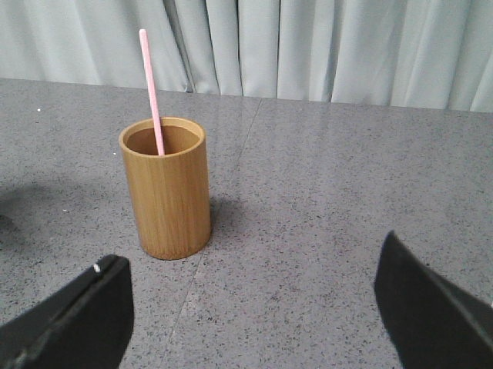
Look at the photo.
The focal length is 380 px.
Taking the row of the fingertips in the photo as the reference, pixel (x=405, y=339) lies below it.
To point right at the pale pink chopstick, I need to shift 10 centimeters to the left and 6 centimeters up.
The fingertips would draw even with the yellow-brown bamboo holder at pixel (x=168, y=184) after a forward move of 22 centimeters.
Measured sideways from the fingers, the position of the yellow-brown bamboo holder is 7 centimeters to the left.
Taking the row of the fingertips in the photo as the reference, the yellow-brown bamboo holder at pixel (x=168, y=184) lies above it.
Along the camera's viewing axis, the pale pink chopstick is 35 centimeters out.
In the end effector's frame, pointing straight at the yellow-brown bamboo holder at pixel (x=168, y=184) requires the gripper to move down.
